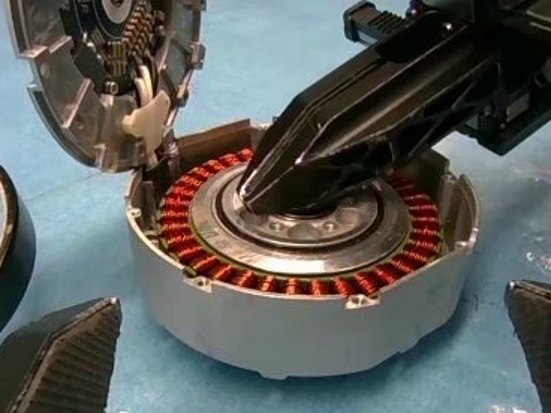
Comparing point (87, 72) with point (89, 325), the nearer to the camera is point (89, 325).
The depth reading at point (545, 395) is 9.3 centimetres.
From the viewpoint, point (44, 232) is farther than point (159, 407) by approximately 5.9 centimetres.
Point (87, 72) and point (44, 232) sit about 7.8 centimetres from each other.
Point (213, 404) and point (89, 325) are 5.9 centimetres apart.
